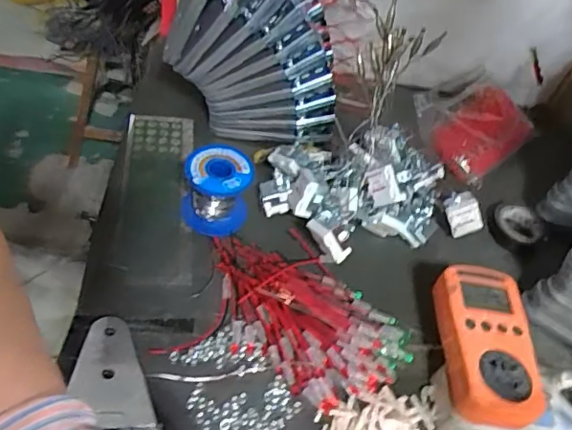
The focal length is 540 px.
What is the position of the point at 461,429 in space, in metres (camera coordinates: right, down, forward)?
(0.142, 0.173, 0.433)

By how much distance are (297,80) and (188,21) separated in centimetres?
11.8

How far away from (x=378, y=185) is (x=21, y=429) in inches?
14.10

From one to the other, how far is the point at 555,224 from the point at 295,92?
0.328 meters

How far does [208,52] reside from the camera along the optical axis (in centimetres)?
51.0

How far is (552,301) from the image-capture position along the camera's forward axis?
1.659 ft

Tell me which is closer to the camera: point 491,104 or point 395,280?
point 395,280

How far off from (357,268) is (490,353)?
0.159 m

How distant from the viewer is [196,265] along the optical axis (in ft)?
1.601

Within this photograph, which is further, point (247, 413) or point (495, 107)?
point (495, 107)

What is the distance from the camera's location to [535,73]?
0.741 metres

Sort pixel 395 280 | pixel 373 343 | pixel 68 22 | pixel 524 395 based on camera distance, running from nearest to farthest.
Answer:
pixel 524 395
pixel 373 343
pixel 395 280
pixel 68 22

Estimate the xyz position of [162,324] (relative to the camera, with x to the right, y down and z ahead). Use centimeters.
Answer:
(-10.3, 9.0, 44.7)

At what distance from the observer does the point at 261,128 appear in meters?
0.593

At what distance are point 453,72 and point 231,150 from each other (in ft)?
1.300

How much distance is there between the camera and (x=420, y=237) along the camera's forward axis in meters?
0.544

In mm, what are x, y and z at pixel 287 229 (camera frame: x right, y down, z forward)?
(1, 15, 544)

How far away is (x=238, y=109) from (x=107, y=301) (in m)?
0.243

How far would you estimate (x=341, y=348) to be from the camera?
452 millimetres

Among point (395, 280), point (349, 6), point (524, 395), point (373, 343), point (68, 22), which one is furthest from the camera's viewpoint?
point (68, 22)

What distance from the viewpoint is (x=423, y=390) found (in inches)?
17.85

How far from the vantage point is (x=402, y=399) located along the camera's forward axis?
0.440 meters

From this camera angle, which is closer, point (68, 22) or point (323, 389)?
point (323, 389)
